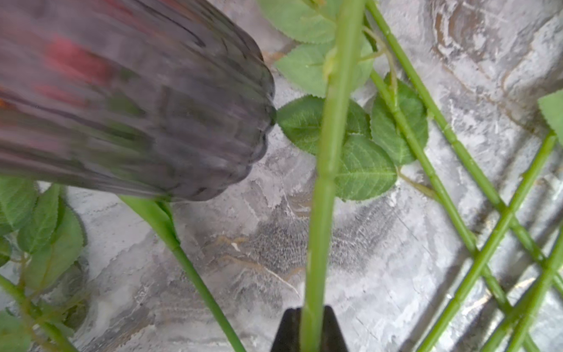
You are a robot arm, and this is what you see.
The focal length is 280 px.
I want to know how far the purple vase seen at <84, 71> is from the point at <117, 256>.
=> 15.9 cm
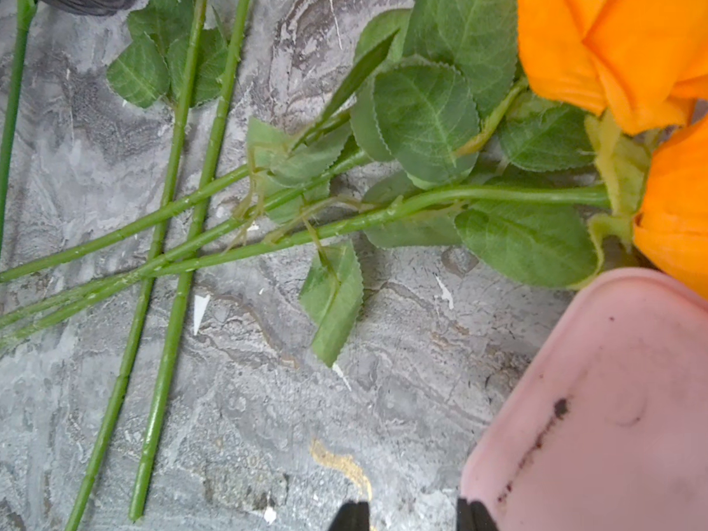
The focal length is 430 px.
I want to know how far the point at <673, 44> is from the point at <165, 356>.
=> 22.7 cm
